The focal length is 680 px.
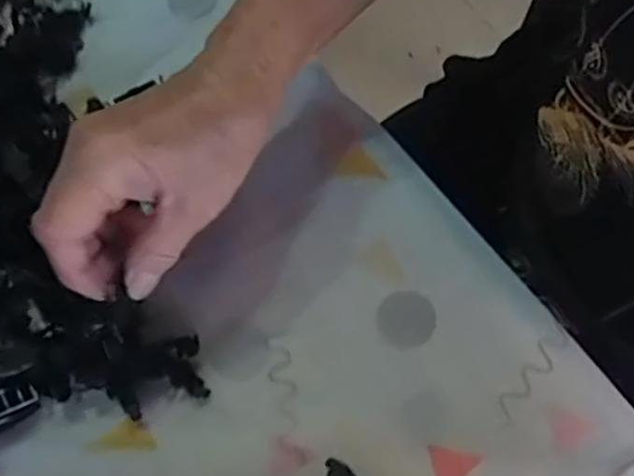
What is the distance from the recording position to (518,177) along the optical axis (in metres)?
0.43

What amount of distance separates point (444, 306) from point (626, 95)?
138mm

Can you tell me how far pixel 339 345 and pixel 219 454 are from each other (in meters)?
0.08

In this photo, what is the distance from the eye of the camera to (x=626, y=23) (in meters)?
0.29

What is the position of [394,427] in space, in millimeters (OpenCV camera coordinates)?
(40, 97, 342)

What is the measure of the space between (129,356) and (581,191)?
250mm

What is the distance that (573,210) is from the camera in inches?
14.20

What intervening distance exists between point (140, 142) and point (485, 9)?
90.7 centimetres

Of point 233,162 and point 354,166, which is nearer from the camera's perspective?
point 233,162

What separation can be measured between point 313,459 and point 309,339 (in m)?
0.06

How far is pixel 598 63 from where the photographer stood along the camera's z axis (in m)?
0.31

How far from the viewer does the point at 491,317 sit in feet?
1.18

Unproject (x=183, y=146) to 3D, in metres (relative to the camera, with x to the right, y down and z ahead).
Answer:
(-0.059, -0.040, 0.309)

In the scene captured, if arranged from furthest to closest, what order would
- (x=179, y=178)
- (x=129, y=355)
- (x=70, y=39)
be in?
(x=70, y=39)
(x=129, y=355)
(x=179, y=178)

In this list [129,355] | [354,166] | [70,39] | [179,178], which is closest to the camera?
[179,178]

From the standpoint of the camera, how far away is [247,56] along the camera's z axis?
32.2cm

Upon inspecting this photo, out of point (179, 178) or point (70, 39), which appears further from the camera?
point (70, 39)

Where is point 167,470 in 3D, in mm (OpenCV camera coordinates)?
(-75, 117, 342)

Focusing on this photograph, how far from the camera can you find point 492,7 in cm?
107.5

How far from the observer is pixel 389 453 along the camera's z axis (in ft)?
1.10

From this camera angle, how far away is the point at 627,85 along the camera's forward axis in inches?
11.68

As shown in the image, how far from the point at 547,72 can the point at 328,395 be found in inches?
8.77

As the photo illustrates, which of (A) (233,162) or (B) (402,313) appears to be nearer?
(A) (233,162)
